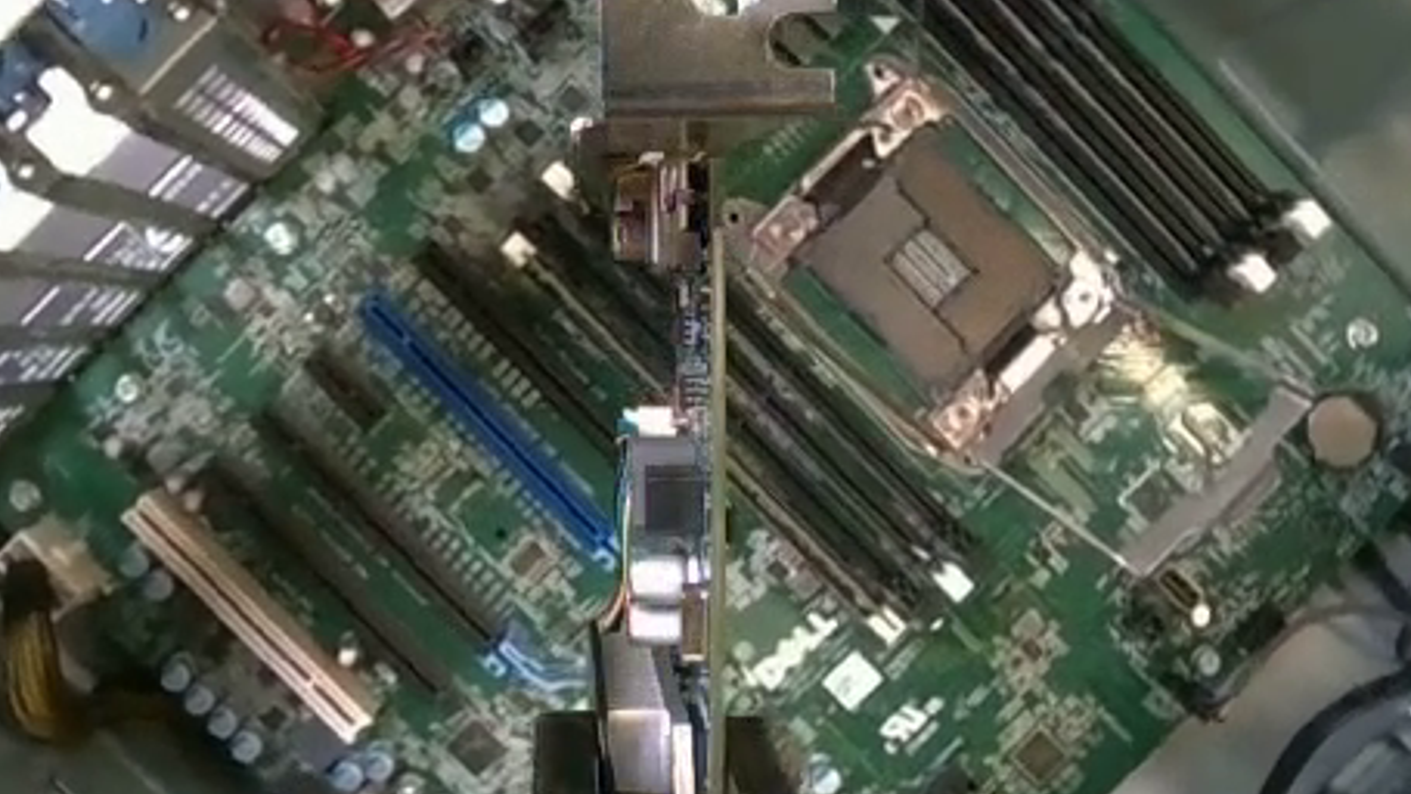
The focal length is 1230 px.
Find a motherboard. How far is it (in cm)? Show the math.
Location: (1083, 401)
Edge pixels: (346, 69), (1116, 785)
Span in pixels = sqrt((1116 - 346)**2 + (785 - 69)**2) = 1051 px
Actual span ~ 29.0 cm
Depth = focal length * actual span / span in pixels = 1230 * 29.0 / 1051 = 33.9 cm
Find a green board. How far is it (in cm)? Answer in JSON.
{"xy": [987, 727], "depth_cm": 33.7}
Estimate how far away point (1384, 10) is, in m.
0.26
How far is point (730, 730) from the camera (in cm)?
13.9
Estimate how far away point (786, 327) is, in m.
0.33
